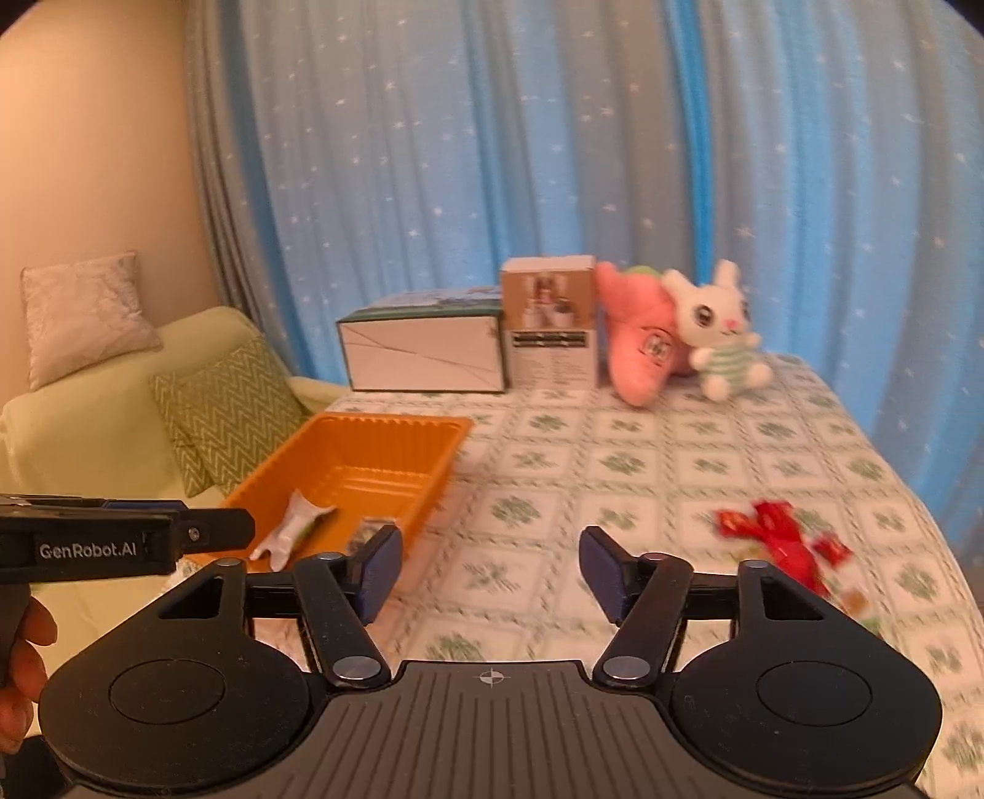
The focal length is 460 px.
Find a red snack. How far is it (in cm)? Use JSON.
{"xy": [828, 544], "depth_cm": 31.9}
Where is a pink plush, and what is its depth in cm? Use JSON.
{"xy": [647, 351], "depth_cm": 61.1}
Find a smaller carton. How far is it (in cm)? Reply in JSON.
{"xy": [548, 295], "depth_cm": 62.4}
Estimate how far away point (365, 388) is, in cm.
75.7
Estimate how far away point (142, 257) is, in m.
1.19
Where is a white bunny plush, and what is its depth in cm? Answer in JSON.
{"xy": [712, 314], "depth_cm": 55.0}
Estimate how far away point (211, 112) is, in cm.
108.3
